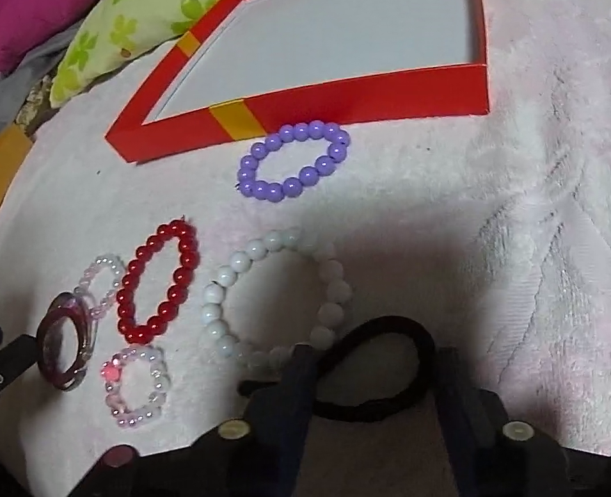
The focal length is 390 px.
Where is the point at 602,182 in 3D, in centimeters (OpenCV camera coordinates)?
(12.2, -2.8, 12.8)

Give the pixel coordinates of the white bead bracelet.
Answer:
(235, 295)

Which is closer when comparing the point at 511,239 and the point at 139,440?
the point at 511,239

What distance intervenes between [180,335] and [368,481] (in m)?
0.108

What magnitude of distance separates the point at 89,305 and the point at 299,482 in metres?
0.176

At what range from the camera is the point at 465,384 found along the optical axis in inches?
3.46

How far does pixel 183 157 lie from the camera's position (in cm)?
25.9

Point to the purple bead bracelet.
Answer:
(293, 161)

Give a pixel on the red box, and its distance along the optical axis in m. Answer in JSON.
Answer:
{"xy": [364, 102], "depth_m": 0.186}

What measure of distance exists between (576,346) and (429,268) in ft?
0.202

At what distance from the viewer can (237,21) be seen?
1.207 ft

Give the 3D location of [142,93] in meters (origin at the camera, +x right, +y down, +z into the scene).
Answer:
(-0.143, -0.130, 0.298)

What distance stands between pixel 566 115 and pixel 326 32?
18.9cm

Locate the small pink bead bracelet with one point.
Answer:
(137,384)

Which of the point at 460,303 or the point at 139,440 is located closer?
the point at 460,303

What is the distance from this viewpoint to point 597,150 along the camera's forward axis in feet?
0.447

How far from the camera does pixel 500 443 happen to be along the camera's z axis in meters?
0.066

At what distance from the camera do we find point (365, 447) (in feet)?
0.394

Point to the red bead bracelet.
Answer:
(159,282)

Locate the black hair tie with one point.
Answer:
[404, 328]

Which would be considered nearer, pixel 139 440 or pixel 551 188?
pixel 551 188

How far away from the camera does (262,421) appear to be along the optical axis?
0.084 metres

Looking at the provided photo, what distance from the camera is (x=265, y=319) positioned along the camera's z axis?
0.162 m
